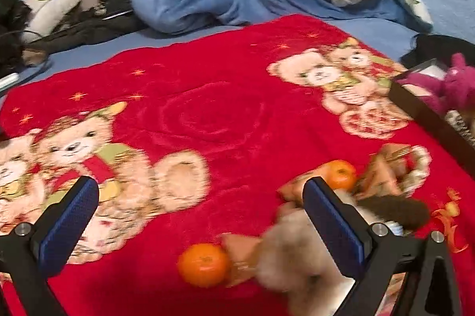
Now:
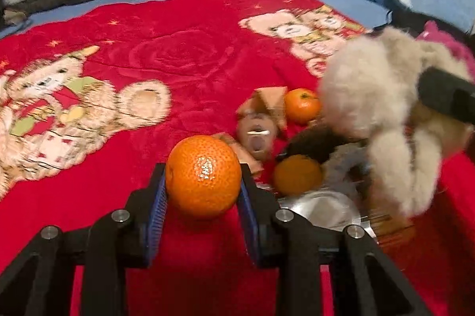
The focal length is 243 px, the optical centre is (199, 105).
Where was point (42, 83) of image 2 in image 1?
[71, 148]
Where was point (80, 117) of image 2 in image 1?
[116, 195]
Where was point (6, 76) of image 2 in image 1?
[31, 135]
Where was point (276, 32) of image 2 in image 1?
[306, 79]
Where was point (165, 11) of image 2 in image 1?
[191, 57]
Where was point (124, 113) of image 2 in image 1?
[162, 193]
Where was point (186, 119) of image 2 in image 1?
[225, 198]
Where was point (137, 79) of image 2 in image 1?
[171, 150]
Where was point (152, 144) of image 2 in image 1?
[193, 229]
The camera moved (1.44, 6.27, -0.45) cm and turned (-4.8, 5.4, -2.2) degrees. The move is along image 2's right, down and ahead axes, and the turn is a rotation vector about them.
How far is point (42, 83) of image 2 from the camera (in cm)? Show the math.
In image 1: (71, 148)
Lens distortion: too large to triangulate
Estimated depth ≈ 30.5 cm
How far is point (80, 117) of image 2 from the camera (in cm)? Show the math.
In image 1: (116, 195)
Lens distortion: too large to triangulate
Estimated depth ≈ 24.9 cm
